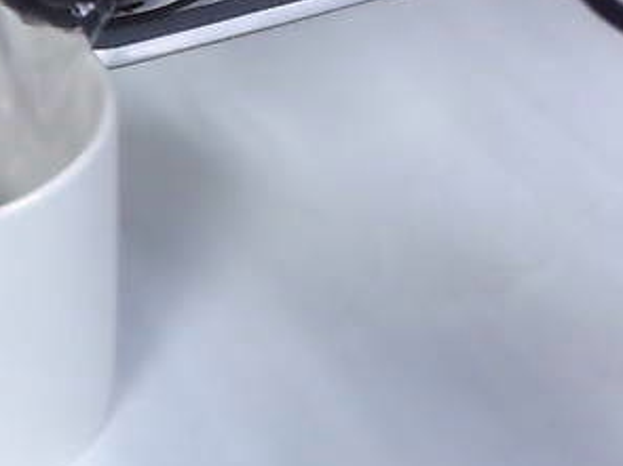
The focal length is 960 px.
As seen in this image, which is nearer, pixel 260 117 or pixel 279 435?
pixel 279 435

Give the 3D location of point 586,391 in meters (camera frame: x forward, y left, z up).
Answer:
(0.331, -0.089, -0.052)

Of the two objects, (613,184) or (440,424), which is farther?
(613,184)

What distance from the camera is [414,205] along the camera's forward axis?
0.38 metres

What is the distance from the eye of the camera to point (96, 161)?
0.21 meters

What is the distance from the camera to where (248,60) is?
1.444ft

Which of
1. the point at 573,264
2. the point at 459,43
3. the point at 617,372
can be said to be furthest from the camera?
the point at 459,43

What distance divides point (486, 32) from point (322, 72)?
86mm

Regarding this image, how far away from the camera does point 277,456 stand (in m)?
0.30

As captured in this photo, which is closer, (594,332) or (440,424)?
(440,424)

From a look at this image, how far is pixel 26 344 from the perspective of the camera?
233mm

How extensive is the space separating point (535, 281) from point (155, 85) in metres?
0.18

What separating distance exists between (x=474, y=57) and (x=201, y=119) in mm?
133

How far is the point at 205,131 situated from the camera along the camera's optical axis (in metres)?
0.40

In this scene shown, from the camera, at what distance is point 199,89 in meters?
0.42

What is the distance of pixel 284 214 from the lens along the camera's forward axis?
373 millimetres

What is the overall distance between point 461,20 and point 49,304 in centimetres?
30.5

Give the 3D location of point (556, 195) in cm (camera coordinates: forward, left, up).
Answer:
(39.4, -9.5, 1.5)

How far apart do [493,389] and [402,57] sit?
0.594 feet

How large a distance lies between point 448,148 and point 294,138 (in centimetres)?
6.4

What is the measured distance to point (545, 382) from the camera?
0.33 meters

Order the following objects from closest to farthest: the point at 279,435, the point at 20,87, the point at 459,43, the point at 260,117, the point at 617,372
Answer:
1. the point at 20,87
2. the point at 279,435
3. the point at 617,372
4. the point at 260,117
5. the point at 459,43

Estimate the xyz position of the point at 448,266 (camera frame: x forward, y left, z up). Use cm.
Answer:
(36.3, -5.0, -1.2)
